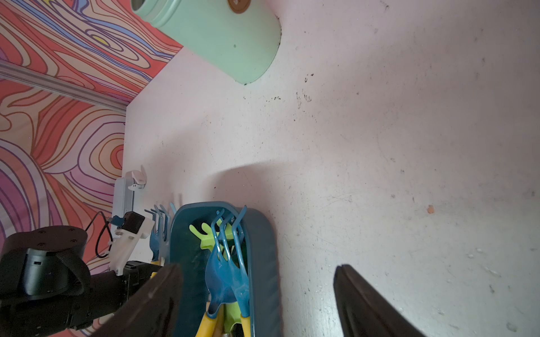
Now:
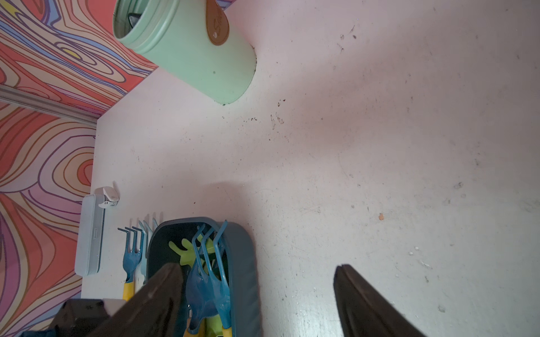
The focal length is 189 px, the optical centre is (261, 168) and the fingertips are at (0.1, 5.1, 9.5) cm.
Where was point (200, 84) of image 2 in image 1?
[220, 60]
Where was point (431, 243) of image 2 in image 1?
[502, 245]
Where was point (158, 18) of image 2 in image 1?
out of view
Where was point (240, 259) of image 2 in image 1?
[259, 247]
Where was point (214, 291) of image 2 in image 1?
[232, 278]
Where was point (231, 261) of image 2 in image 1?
[250, 249]
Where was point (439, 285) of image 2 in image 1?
[510, 298]
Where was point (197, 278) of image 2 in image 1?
[216, 263]
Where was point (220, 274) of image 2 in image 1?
[239, 261]
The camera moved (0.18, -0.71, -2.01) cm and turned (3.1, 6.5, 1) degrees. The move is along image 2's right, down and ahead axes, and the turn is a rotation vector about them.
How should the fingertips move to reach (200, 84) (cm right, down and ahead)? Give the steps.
Match in image 1: (220, 60)
Lens distortion: small, but non-square pixels can throw off triangulation
Depth ≈ 28.1 cm
Right of the camera ≈ -9.0 cm
Down from the camera ≈ -11.6 cm
From the fingertips = (right, down, depth) − fingertips = (-9.0, -11.6, 28.1) − (0.1, 5.1, 9.5) = (-9.1, -16.7, 18.6) cm
Would closing now pinch that exact spot? no
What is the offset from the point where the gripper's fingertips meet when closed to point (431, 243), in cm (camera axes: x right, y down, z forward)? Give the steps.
Match in image 1: (502, 245)
Lens distortion: small
With the camera's turn undone = (502, 245) rotated by (-3.1, -6.5, -1) degrees = (458, 243)
Shift in x = 458 − 431 = 27 px
Pixels from centre = 458 − 261 = 197 px
Depth = (focal length × move right − pixels from centre × move ahead) / shift = (189 × 0.18 − 197 × (-2.01)) / 27 = (34.02 − (-395.97)) / 27 = 429.99 / 27 = 15.9 cm
Right of the camera ≈ 14.4 cm
Down from the camera ≈ 5.9 cm
From the fingertips = (right, down, depth) − fingertips = (14.4, 5.9, 15.9) − (0.1, 5.1, 9.5) = (14.3, 0.8, 6.4) cm
Would closing now pinch that exact spot? no
